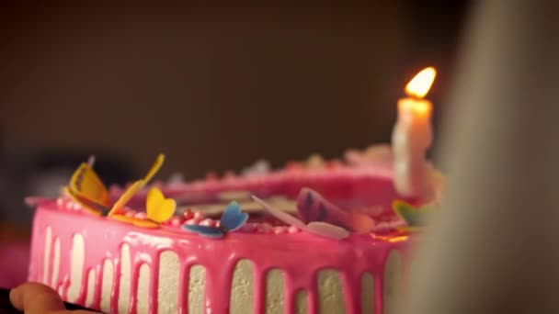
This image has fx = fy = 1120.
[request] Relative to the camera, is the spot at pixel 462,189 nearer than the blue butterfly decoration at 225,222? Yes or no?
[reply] Yes.
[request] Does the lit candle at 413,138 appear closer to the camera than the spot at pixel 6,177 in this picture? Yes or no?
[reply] Yes.
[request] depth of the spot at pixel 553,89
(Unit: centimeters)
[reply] Approx. 41.9 cm.
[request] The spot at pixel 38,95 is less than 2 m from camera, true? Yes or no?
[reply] Yes.
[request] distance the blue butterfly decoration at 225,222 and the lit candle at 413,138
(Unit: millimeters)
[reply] Approx. 154 mm.
